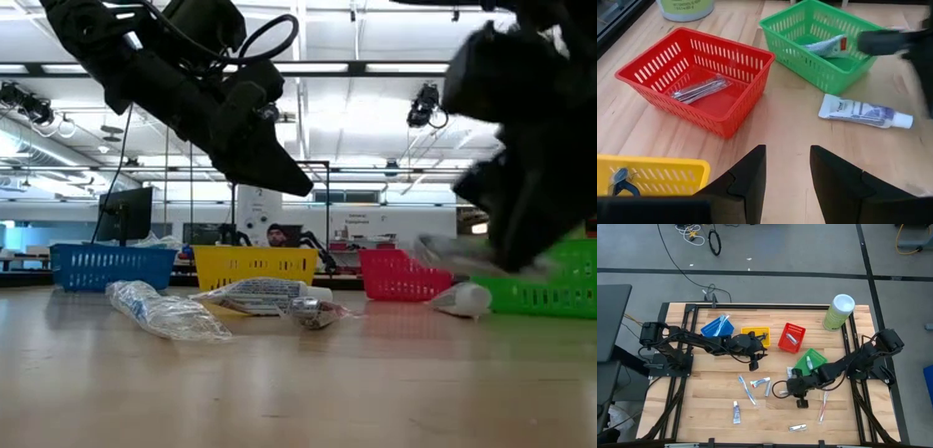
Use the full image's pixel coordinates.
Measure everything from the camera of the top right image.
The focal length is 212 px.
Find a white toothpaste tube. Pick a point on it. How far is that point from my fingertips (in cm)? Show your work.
Where the fingertips would meet: at (789, 156), depth ≈ 11.0 cm
White toothpaste tube: at (863, 111), depth ≈ 24.8 cm
Forward = object depth − fingertip depth = 24.8 − 11.0 = 13.8 cm
Right of the fingertips ≈ 10.0 cm
Down from the fingertips ≈ -2.9 cm
Total distance = √(forward² + right² + down²) = √(13.8² + 10.0² + (-2.9)²) = 17.3 cm
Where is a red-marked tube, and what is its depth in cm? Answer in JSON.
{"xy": [827, 45], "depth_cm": 30.8}
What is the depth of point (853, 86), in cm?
29.6
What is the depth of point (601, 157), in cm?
17.3
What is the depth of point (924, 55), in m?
0.203
